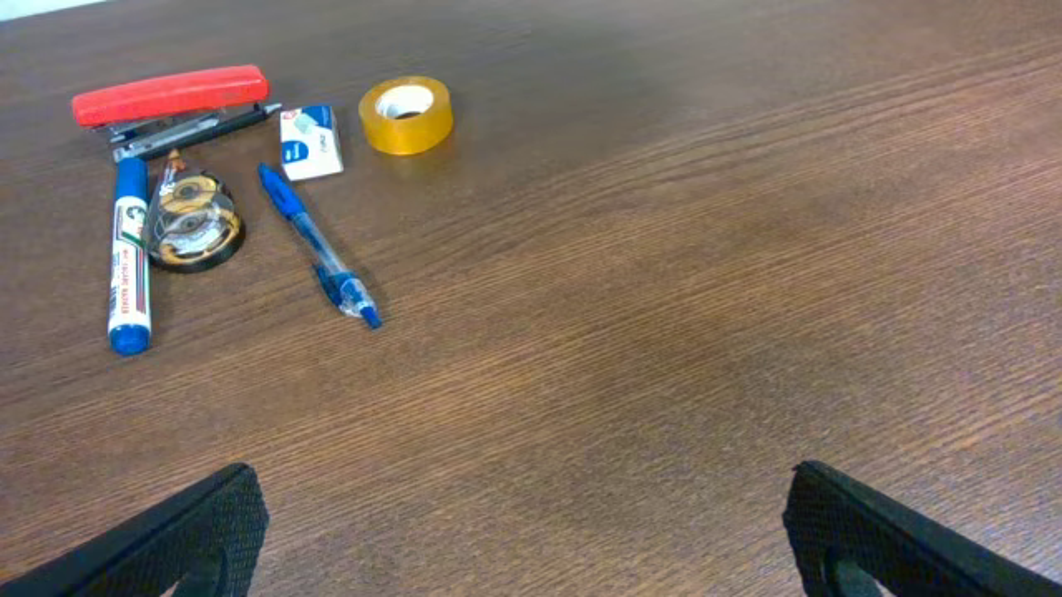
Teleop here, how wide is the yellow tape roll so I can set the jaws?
about 5.2 centimetres

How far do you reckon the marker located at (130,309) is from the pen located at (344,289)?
about 9.5 centimetres

